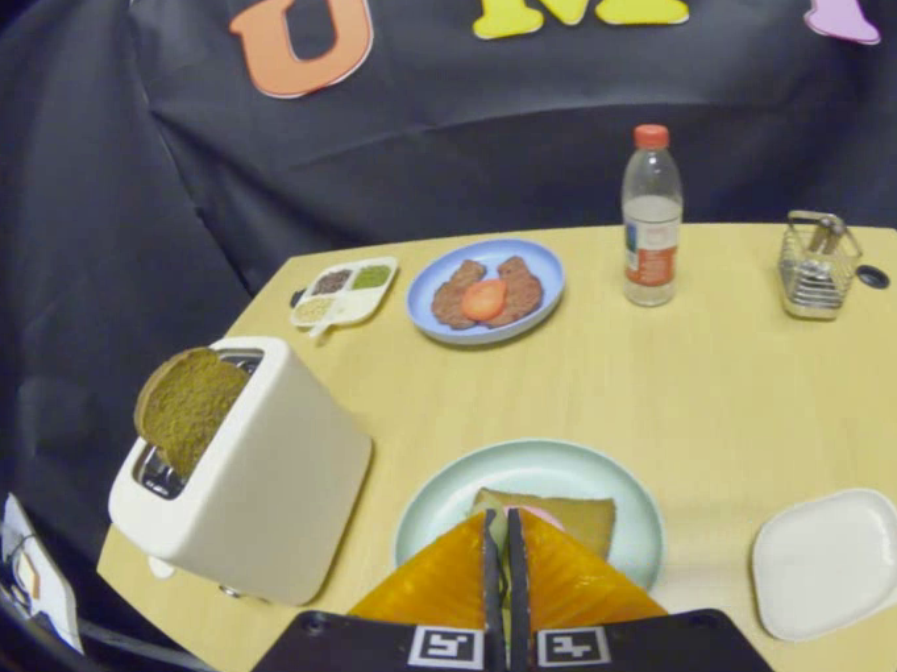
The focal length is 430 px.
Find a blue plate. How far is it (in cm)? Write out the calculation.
Pixel: (502, 248)
Edges: (408, 313), (563, 271)
Size in the image = √((563 - 408)² + (313 - 271)²) = 161 px
Real size ≈ 21.2 cm
Depth = focal length × real size / size in the image = 430 × 21.2 / 161 = 56.6 cm
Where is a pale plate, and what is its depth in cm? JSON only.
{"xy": [531, 465], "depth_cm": 33.7}
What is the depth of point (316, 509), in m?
0.28
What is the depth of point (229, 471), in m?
0.21
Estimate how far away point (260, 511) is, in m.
0.22
